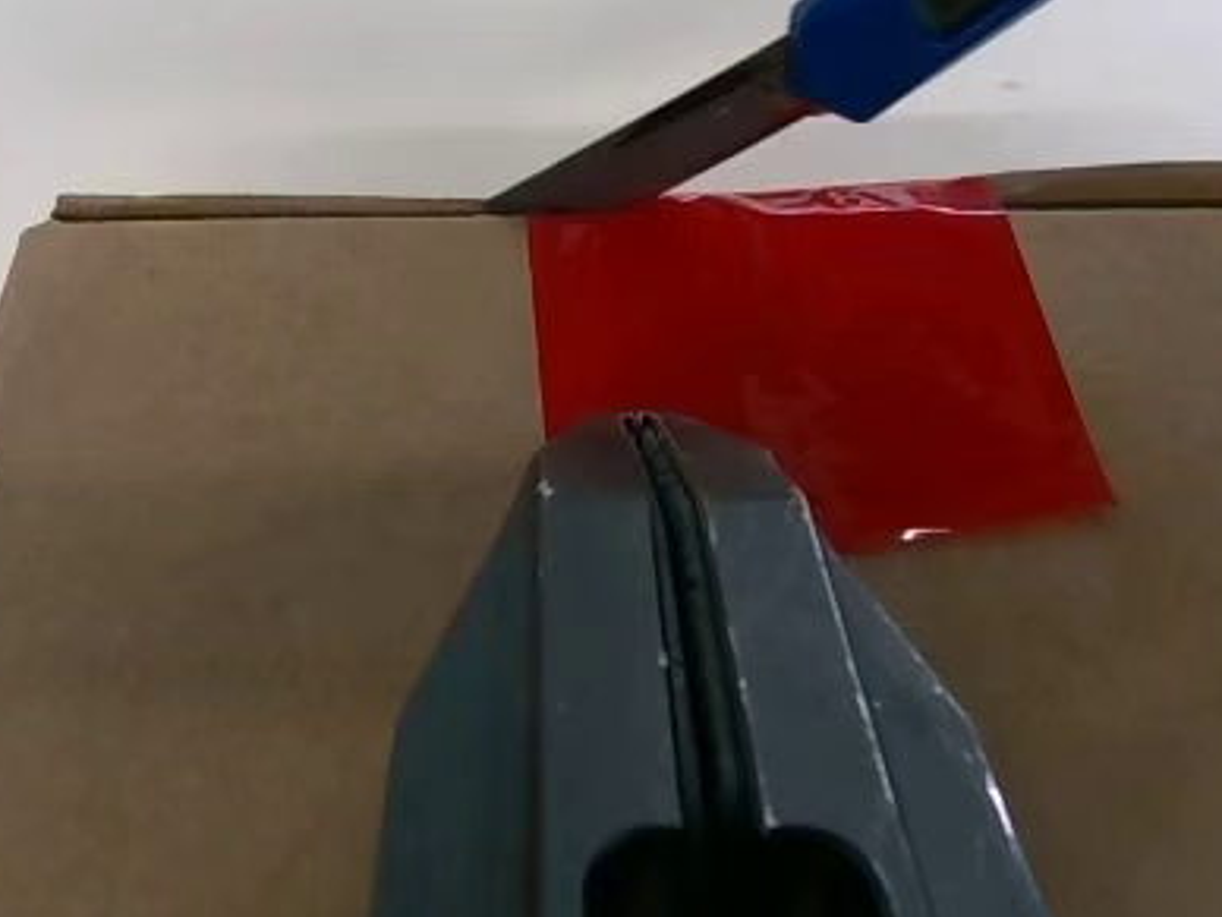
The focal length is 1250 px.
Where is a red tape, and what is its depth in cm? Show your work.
Position in the image: (810, 345)
Edges: (542, 387), (1055, 356)
Size in the image = √((1055 − 542)² + (387 − 356)²) = 514 px
Actual size ≈ 4.9 cm
Depth = focal length × actual size ÷ size in the image = 1250 × 4.9 ÷ 514 = 11.9 cm
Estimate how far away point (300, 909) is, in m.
0.082
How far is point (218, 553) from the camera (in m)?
0.100
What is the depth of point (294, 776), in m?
0.088
